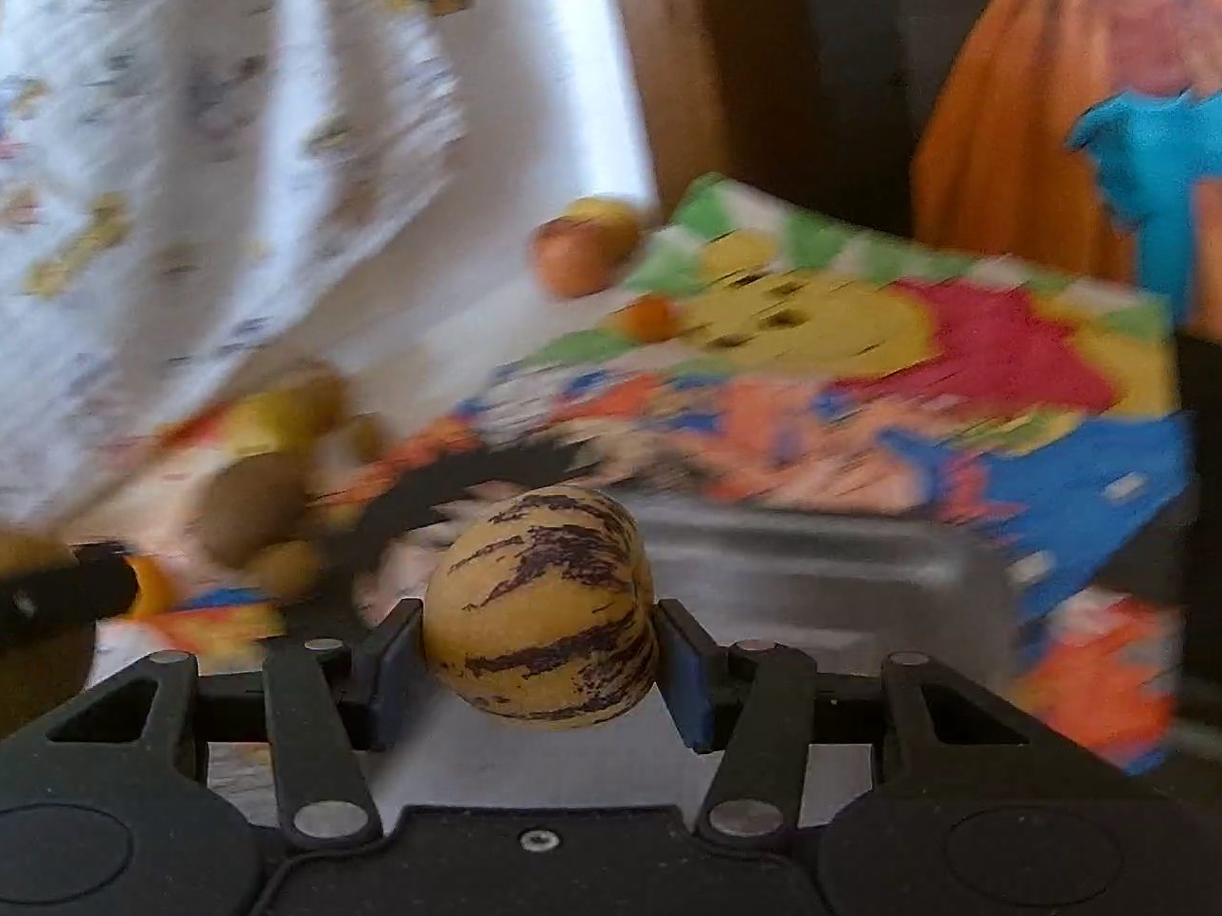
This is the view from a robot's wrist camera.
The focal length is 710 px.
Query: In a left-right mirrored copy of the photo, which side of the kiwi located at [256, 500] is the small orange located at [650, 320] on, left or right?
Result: left
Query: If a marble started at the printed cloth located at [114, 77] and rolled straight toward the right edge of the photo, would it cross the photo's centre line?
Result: yes
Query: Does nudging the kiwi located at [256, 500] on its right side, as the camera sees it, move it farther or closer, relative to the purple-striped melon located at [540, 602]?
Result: farther
